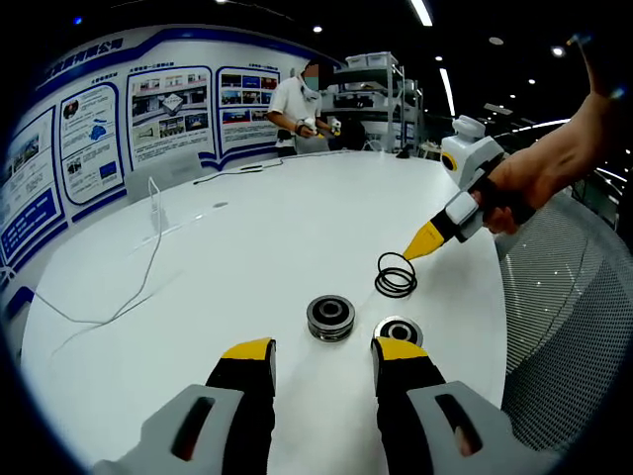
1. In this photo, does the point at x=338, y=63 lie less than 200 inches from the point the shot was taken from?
Yes
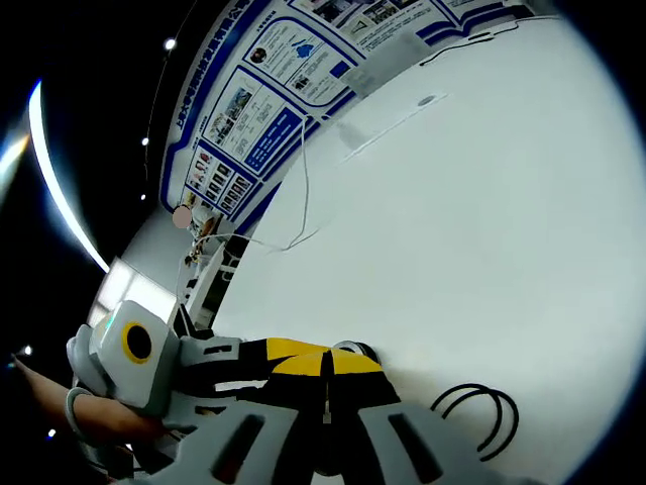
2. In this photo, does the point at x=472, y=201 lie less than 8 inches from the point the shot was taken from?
Yes
